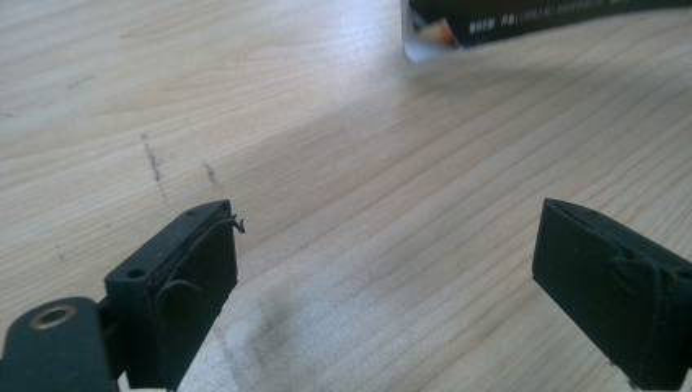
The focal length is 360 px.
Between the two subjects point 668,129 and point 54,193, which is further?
point 668,129

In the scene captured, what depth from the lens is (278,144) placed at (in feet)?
0.536

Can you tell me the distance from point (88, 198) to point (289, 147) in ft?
0.287

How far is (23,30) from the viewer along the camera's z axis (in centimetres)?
20.4

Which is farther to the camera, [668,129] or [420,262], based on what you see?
[668,129]

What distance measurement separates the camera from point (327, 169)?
0.157 metres

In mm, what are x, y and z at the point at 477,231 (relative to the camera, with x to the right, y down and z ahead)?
(53, 14, 143)

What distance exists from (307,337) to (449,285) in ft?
0.181

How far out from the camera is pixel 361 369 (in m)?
0.117

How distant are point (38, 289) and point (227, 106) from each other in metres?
0.106

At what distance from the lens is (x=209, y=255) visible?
0.260 ft

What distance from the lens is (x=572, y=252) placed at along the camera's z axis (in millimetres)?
81

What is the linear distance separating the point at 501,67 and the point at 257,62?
13.2 centimetres

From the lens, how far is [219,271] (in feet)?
0.275

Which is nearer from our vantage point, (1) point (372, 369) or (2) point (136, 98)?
(1) point (372, 369)

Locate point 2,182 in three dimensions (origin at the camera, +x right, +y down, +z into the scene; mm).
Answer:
(-149, -6, 153)

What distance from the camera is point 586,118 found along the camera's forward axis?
6.83 inches
